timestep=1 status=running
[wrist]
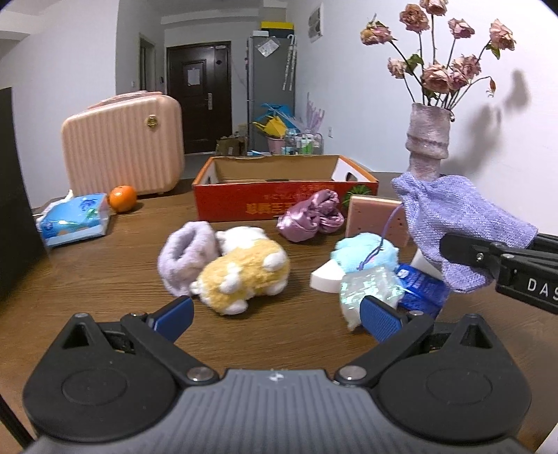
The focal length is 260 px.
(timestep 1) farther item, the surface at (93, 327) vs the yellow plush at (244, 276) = the yellow plush at (244, 276)
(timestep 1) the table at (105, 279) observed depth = 30 centimeters
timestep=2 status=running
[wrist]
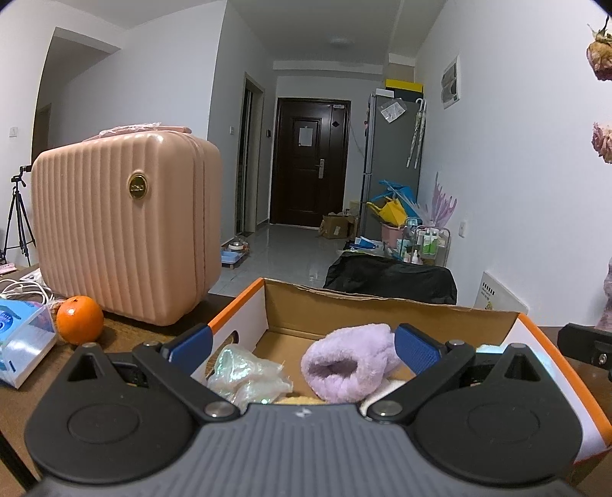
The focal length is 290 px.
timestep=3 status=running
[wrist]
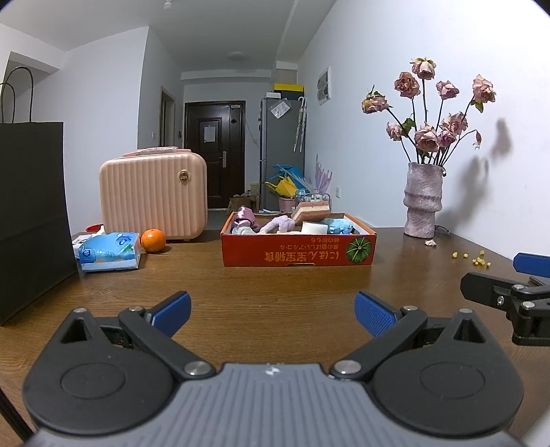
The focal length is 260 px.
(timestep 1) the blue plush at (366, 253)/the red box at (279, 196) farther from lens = the red box
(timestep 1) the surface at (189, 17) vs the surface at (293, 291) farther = the surface at (189, 17)
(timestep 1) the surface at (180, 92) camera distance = 401 centimeters
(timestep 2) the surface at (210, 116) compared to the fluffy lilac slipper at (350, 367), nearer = the fluffy lilac slipper at (350, 367)
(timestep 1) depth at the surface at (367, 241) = 33 centimeters
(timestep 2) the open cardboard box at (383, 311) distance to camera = 31 centimeters
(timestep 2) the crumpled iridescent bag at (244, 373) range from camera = 19 centimeters
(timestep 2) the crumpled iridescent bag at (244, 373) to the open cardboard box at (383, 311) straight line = 18 centimeters
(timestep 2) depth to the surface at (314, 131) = 429 centimeters
